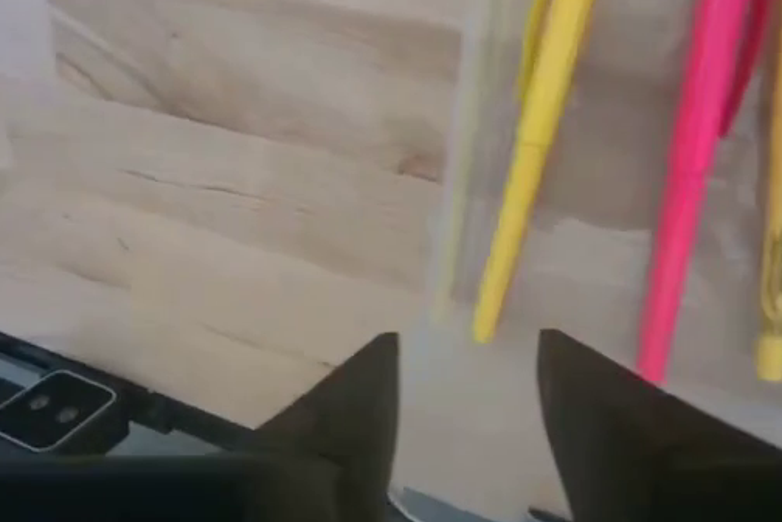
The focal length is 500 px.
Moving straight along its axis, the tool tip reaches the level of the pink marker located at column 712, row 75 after forty-six millimetres.
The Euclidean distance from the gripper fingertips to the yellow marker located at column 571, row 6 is one hundred millimetres.
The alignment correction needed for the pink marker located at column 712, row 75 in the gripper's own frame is sixty-six millimetres to the right and fifty-seven millimetres up.
